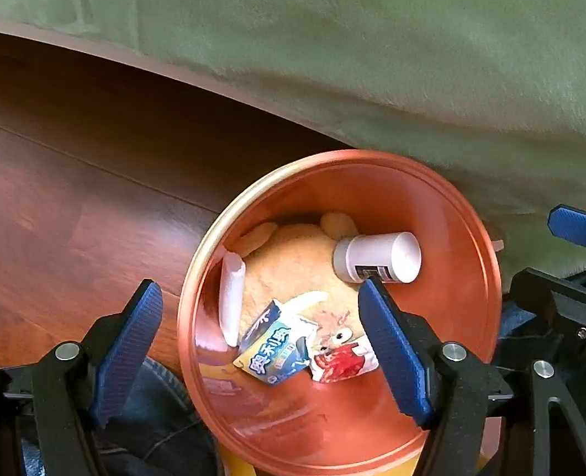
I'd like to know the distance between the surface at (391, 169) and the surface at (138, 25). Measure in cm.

That's roughly 19.7 cm.

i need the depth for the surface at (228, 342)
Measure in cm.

32.5 cm from the camera.

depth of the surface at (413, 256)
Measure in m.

0.299 m.

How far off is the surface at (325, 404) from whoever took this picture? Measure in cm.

32.0 cm or so.

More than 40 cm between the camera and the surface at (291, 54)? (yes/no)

no

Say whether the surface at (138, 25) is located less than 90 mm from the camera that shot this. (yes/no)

no

